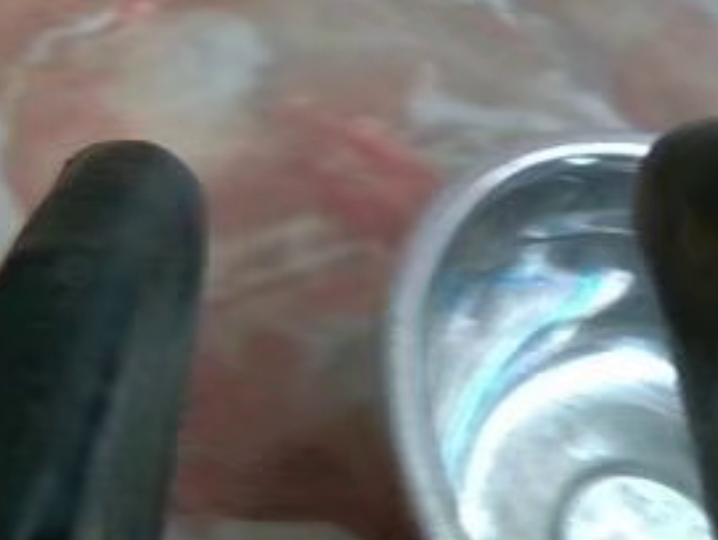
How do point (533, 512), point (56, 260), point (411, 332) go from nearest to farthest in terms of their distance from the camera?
point (56, 260) → point (411, 332) → point (533, 512)

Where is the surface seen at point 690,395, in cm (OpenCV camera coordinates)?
(3.0, 1.1, 9.8)

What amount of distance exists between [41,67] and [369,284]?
0.300ft

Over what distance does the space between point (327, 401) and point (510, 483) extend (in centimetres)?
3.8

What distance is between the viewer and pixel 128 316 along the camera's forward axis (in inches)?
2.94

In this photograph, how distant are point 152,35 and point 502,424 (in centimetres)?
13.3

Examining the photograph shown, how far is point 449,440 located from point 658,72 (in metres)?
0.197

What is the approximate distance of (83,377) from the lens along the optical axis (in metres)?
0.068

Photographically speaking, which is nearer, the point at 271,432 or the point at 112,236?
the point at 112,236

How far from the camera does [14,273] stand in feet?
0.255

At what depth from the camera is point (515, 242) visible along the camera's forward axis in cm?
20.0

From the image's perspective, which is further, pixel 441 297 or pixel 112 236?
pixel 441 297

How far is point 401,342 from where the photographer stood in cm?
16.5

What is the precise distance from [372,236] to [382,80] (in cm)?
6.0

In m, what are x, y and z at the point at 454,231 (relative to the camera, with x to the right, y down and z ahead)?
(0.016, -0.007, 0.184)

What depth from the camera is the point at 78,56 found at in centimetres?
25.2

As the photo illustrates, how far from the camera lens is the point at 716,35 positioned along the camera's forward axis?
1.231ft

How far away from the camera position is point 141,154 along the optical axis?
103 mm

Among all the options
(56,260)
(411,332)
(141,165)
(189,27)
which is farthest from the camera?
(189,27)

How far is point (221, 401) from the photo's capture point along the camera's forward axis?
0.203 meters

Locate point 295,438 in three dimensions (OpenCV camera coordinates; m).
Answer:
(-0.012, 0.031, 0.204)

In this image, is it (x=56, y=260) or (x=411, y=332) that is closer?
(x=56, y=260)

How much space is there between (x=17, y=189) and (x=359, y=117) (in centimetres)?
9.1
